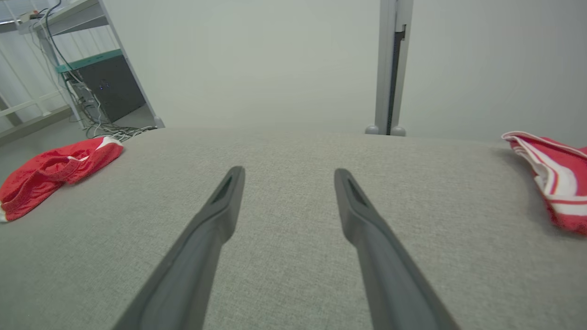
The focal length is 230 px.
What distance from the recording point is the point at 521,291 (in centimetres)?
16.5

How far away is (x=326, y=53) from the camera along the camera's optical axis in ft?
2.005

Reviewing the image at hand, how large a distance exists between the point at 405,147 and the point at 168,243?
1.164ft

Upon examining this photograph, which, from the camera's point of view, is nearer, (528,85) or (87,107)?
(528,85)

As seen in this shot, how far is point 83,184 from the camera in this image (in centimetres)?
39.8

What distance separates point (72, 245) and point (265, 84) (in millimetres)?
621

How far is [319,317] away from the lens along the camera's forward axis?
175 mm

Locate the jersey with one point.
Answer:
(554, 178)

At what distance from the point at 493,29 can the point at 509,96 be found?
0.155 m

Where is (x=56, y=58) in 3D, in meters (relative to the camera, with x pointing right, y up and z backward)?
(-1.574, 0.703, -1.396)

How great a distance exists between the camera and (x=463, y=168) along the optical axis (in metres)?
0.290

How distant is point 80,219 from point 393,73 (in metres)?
0.704

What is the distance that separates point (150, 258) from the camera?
0.793ft

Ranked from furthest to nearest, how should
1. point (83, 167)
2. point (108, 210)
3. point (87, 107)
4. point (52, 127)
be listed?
point (52, 127) → point (87, 107) → point (83, 167) → point (108, 210)

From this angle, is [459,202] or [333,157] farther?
[333,157]

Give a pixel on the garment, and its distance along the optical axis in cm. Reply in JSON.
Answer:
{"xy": [55, 175], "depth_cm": 37.9}

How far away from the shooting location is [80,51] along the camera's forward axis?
250.1 centimetres

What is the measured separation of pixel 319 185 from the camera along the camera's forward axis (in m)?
0.296

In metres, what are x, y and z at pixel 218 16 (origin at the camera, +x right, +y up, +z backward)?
(-0.227, 0.453, -0.671)
